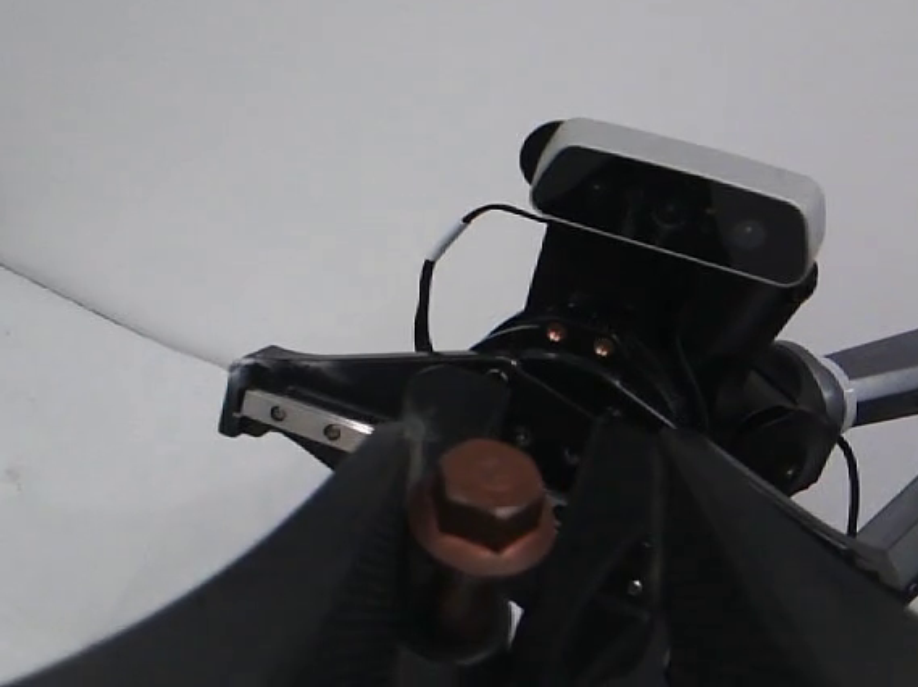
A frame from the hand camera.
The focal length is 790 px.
Prompt: I'm about to grab the rust-brown hex-head bolt at (x=481, y=518). How wide is it? Report lengths in metres. Answer in JSON.
Response: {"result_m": 0.018}

Prompt: Tell me the distance from the camera to the rust-brown hex-head bolt at (x=481, y=518). Report lengths in metres. Answer in JSON.
Response: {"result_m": 0.105}

